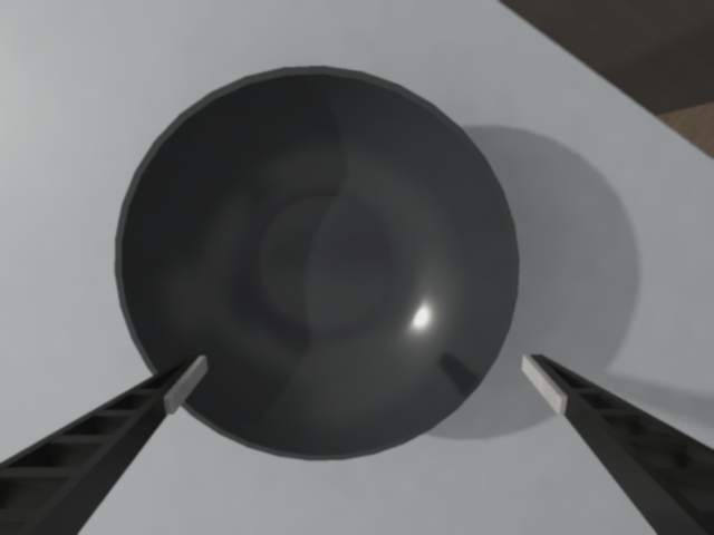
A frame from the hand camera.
The bowl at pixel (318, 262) is located 0.089 meters from the end effector's fingertips.
The spot at pixel (421, 3) is located 0.174 meters from the end effector's fingertips.
The spot at pixel (382, 117) is located 0.105 meters from the end effector's fingertips.
The spot at pixel (42, 425) is located 0.233 meters from the end effector's fingertips.
